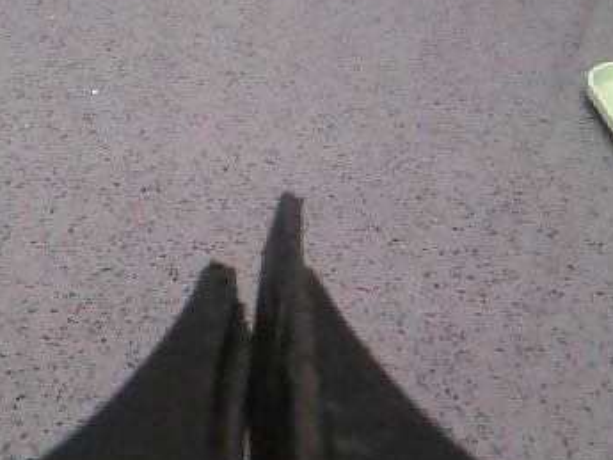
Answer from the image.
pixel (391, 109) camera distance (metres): 0.51
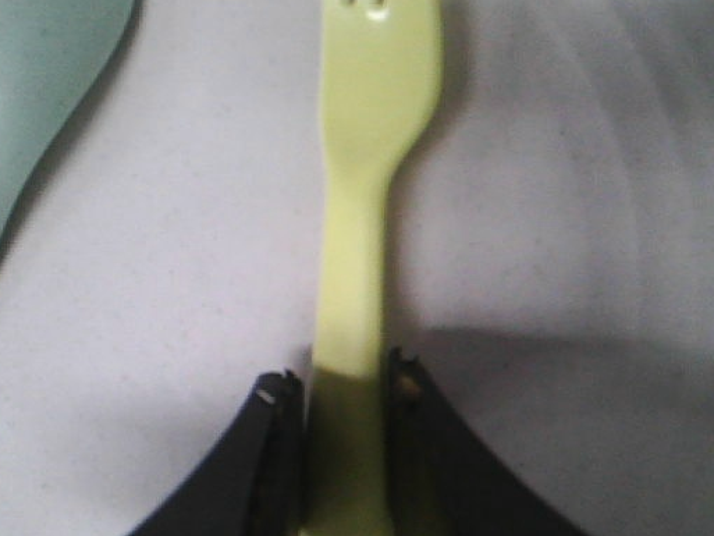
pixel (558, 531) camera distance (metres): 0.07
